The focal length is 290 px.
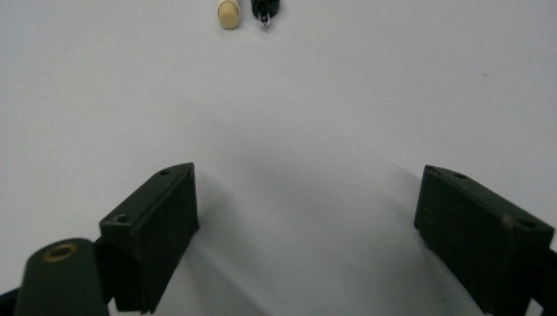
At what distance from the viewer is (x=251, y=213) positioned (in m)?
0.105

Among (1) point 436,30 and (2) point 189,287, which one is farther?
(1) point 436,30

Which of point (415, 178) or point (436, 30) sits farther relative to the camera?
point (436, 30)

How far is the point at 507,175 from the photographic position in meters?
0.112

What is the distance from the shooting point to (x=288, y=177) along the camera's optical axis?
4.40 inches

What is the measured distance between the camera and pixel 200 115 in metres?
0.126

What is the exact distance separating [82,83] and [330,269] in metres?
0.138

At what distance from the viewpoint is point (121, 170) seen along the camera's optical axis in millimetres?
113

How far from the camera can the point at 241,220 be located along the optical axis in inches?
4.07

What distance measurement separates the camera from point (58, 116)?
12.6 centimetres

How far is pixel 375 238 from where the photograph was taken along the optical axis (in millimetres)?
100

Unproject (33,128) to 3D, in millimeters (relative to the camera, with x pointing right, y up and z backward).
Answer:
(-106, 13, -122)

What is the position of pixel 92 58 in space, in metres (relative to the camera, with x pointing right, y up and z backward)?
(-0.093, 0.050, -0.143)

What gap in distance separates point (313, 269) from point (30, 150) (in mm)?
123

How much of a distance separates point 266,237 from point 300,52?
0.310 feet

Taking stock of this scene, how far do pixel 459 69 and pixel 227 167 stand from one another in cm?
12.3

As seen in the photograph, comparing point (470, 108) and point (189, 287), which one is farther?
point (470, 108)
